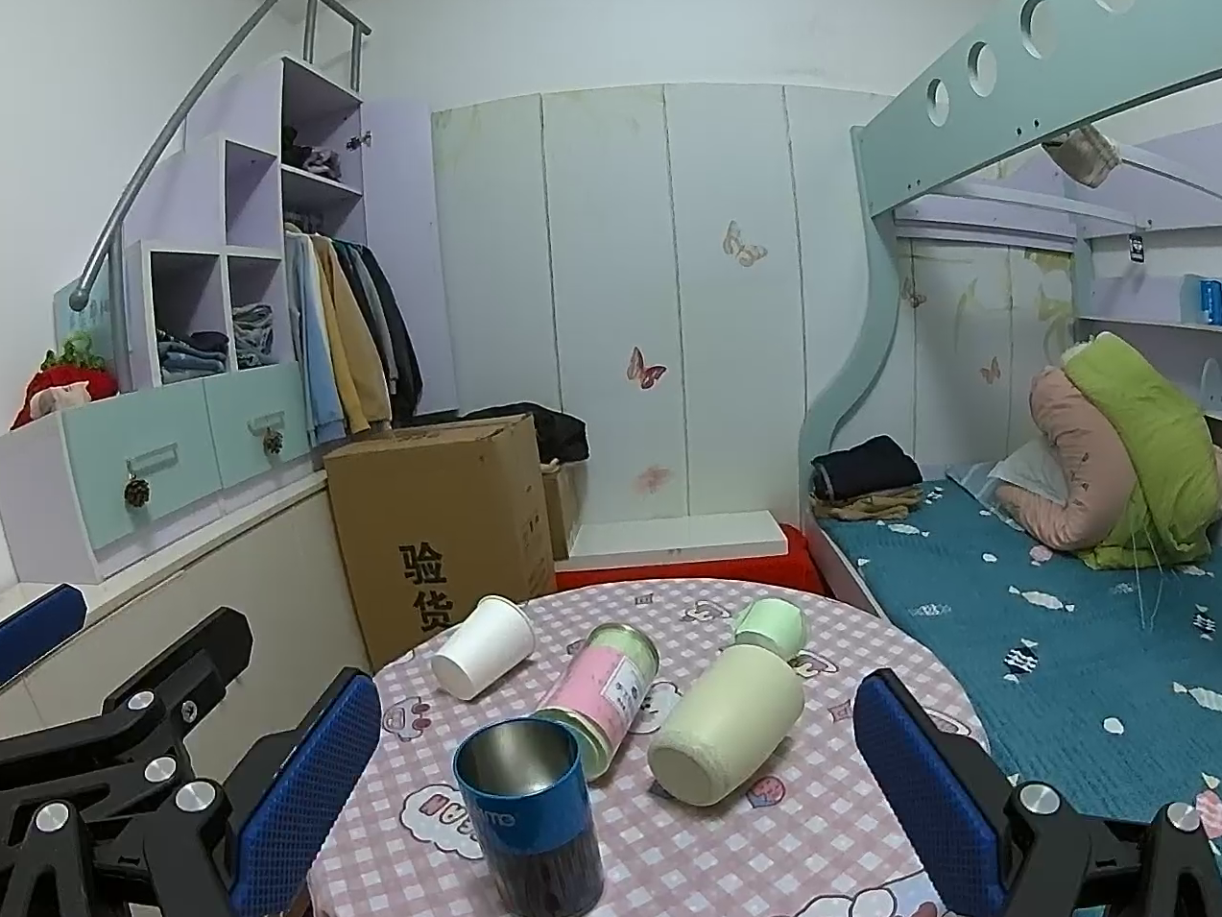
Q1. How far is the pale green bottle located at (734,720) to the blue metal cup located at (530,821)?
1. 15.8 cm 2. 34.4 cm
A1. 1. 15.8 cm

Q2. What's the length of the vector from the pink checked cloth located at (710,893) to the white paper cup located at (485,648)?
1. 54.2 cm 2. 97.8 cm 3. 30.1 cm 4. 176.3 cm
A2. 3. 30.1 cm

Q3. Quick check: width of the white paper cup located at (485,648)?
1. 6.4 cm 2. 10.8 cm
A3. 1. 6.4 cm

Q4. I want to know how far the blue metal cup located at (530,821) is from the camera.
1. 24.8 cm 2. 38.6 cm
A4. 1. 24.8 cm

